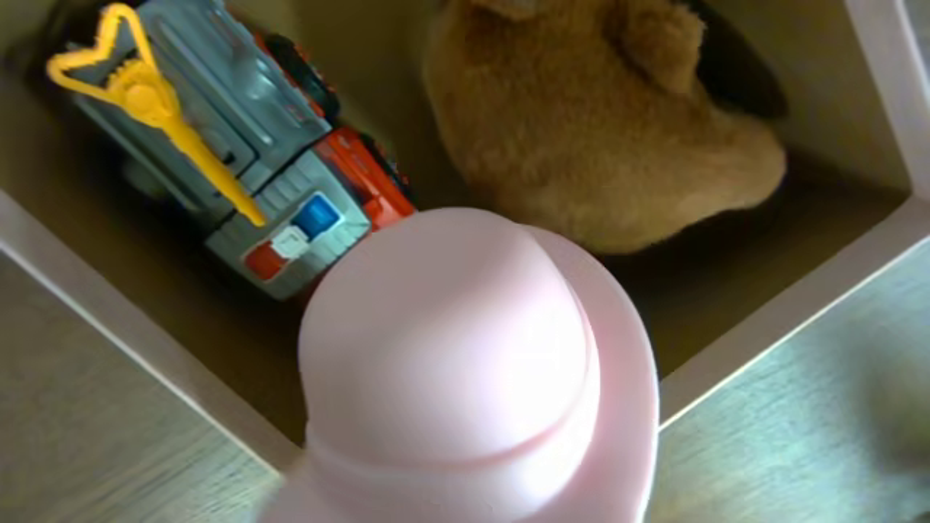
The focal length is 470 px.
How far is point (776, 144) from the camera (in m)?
0.14
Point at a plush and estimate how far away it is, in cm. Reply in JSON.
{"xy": [599, 151], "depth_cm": 12.9}
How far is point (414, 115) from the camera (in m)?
0.19
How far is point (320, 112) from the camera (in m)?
0.13
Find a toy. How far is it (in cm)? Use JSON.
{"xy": [282, 182], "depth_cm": 12.6}
